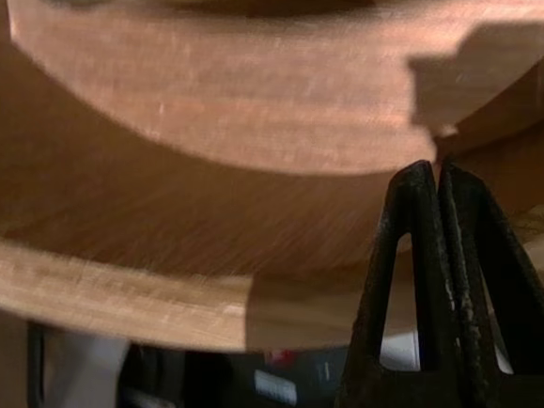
### How far back from the lens is the point at column 411, row 101?
21.1 centimeters.

### The point at column 410, row 45 is how far from the point at column 423, row 110?
2.4 centimeters.

### how far away is the point at column 410, row 45 from the camera in this shot
21.0 centimeters.

### How far from the point at column 275, row 79 is the point at column 419, row 116?
5.4 centimeters.

### i need the depth for the point at column 419, row 116
20.9 centimeters.

### Depth estimate for the point at column 411, row 52, please.
21.0 centimeters.

### Find the real distance, not the image one, between the point at column 411, row 101 and the point at column 437, row 122.
1.3 centimeters.

### At what distance from the camera does the point at column 275, row 79 appear?
22.4 centimeters.

